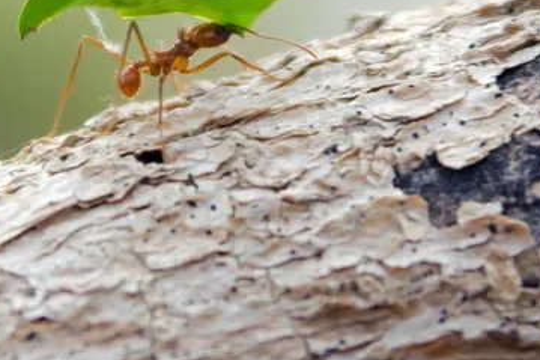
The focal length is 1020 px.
Input: I'd like to know the distance between point column 157, row 148 and the ant at column 169, row 61.
Output: That's roughly 1.5 cm.
Input: Estimate, in the real 3D scene, the distance from point column 178, row 164 to point column 169, row 241.
Output: Around 0.5 cm.
Input: please estimate depth for point column 452, row 163
Output: Estimated at 4.8 cm.
Input: Depth to the ant at column 169, row 61, please.
Output: The ant at column 169, row 61 sits about 6.6 cm away.
Input: how about point column 169, row 241, is it farther than 7 cm from the camera
Output: No
